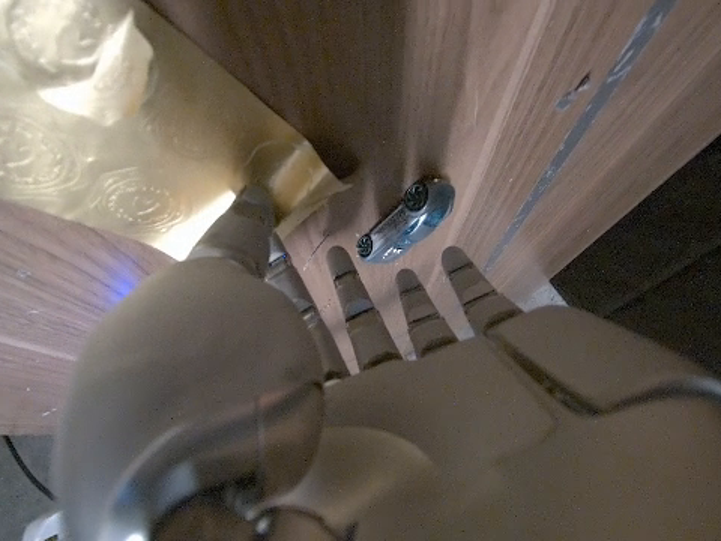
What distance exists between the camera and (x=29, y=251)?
0.392 ft

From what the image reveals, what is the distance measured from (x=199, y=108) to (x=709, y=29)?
0.27m

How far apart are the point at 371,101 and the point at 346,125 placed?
13 mm

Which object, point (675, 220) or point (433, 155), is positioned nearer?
point (433, 155)

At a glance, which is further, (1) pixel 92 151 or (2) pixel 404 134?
(2) pixel 404 134

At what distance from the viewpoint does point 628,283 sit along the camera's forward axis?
2.138ft

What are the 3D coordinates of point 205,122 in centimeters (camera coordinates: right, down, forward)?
(-5.3, -4.6, 11.0)

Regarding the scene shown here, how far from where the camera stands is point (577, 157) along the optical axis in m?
0.26

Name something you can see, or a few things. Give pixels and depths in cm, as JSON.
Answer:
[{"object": "crumpled gold envelope", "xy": [44, 136], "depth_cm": 9.1}, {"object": "small silver-blue toy car", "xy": [407, 218], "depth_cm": 18.2}]

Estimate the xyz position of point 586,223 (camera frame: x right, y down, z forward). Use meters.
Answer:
(0.258, -0.049, 0.404)

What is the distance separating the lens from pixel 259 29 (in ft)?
0.32

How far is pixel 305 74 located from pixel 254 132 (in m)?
0.03

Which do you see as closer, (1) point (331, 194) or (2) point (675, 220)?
(1) point (331, 194)

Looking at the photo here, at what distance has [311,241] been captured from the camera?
192 millimetres

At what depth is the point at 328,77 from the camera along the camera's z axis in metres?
0.12

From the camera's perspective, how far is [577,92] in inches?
7.56

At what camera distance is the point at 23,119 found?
8.6 cm

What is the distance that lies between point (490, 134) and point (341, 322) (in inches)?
7.70
